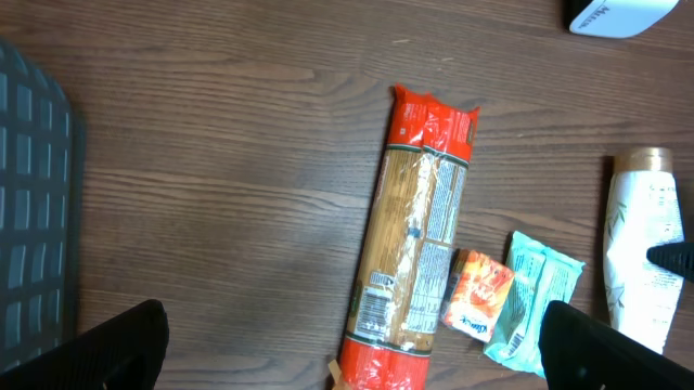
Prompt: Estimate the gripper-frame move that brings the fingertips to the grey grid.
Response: Left: 22.6cm, up: 2.0cm, forward: 18.3cm.

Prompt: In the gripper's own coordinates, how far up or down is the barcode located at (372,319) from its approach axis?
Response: Down: 16.6cm.

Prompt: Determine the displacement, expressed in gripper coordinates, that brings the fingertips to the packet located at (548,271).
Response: Right: 19.9cm, down: 14.8cm, forward: 21.0cm.

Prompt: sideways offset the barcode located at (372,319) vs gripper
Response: Right: 2.1cm.

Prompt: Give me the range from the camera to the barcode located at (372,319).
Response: 31.6cm.

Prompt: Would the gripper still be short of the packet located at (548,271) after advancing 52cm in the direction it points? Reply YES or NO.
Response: NO.

